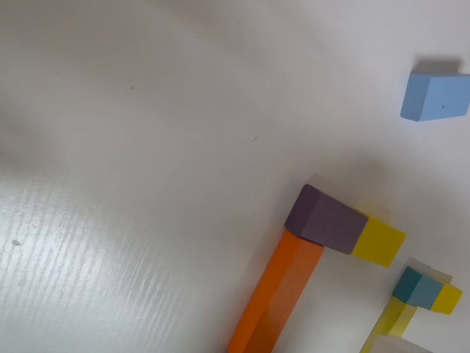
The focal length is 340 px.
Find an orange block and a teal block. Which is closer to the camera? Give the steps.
Orange block: at (297, 254), depth ≈ 21.6 cm
Teal block: at (417, 290), depth ≈ 32.2 cm
Comparison: 21.6 < 32.2
Closer to the camera: orange block
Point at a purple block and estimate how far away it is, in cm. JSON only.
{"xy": [325, 222], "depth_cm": 21.8}
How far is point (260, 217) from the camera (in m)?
0.207
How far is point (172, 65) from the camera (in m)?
0.149
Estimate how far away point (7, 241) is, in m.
0.140
